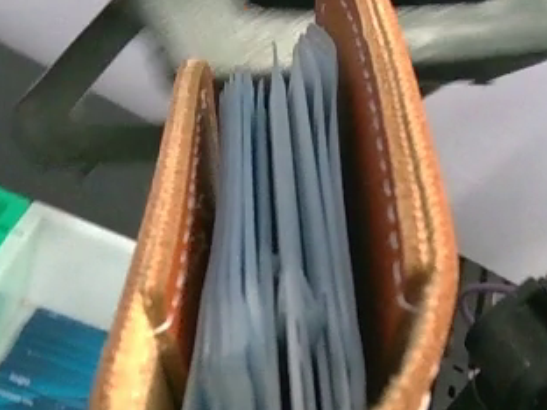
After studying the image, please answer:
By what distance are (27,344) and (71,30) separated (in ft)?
1.652

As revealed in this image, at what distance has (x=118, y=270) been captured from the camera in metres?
0.450

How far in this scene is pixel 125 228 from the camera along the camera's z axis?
589 mm

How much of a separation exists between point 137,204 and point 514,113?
1.274 ft

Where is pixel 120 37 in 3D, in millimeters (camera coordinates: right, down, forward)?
(-38, -41, 176)

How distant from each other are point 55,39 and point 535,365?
0.666 meters

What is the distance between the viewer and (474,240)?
0.777 meters

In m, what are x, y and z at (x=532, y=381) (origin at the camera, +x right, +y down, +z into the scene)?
(0.161, 0.109, 0.417)

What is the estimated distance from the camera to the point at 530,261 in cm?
76.5

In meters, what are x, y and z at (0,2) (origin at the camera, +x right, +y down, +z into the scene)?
(-0.321, -0.236, 0.843)

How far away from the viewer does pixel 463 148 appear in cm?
74.2

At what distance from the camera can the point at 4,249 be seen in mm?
396

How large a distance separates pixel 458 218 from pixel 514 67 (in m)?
0.656

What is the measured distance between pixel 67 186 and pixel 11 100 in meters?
0.142

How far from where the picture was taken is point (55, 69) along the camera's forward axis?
16.7 cm

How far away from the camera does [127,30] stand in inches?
6.97

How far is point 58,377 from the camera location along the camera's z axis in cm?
41.5

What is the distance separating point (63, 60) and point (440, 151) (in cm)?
62.7
